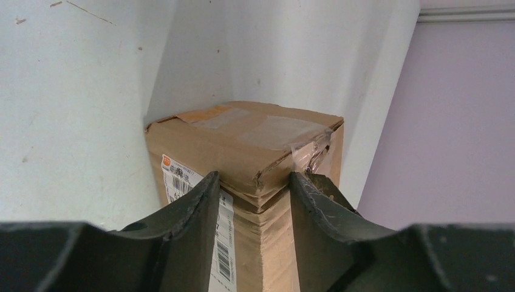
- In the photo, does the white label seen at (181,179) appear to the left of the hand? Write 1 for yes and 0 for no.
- 1
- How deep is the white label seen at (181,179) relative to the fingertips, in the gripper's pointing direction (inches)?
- 0.6 in
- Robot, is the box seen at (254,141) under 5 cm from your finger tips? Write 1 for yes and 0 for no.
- 1
